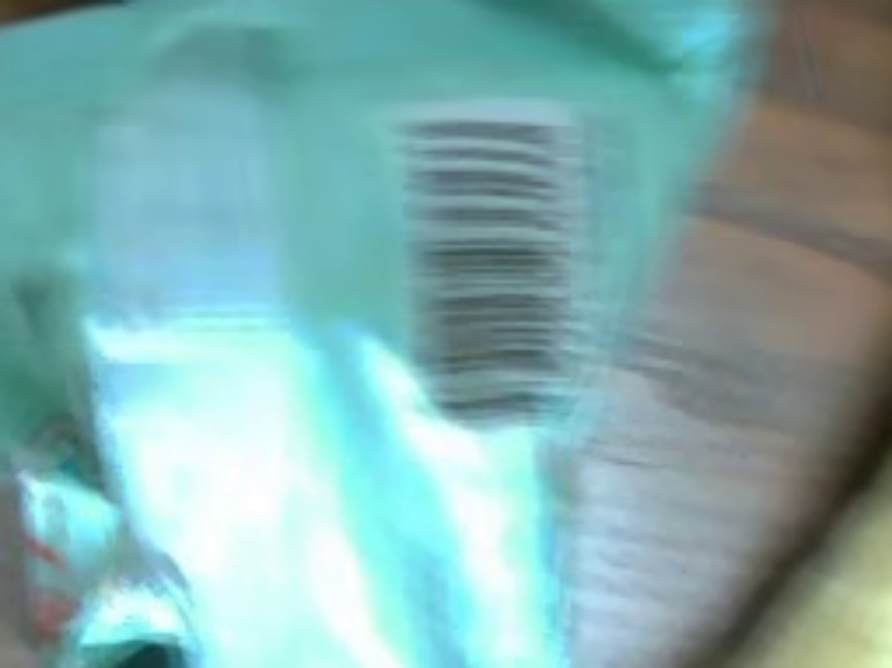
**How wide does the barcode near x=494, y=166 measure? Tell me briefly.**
1.3 cm, roughly.

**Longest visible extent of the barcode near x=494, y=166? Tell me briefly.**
It's 2.3 cm long.

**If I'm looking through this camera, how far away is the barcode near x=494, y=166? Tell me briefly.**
Maybe 8.2 cm.

